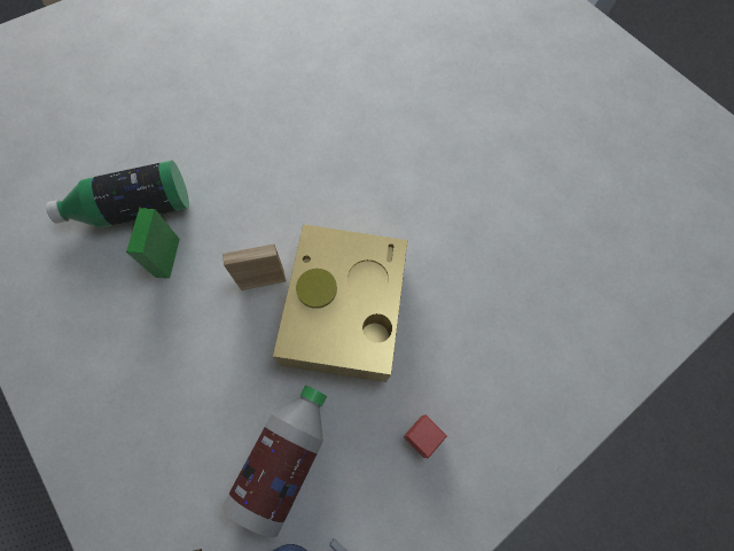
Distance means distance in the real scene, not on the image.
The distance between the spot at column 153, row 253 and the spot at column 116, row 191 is 105 mm.
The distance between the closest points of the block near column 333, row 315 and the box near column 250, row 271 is 18 mm.
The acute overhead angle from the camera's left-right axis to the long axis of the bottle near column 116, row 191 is 17 deg.
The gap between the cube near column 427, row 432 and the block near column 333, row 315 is 60 mm.
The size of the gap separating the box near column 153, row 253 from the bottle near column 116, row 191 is 25 mm.
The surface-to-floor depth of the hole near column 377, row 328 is 45 mm.
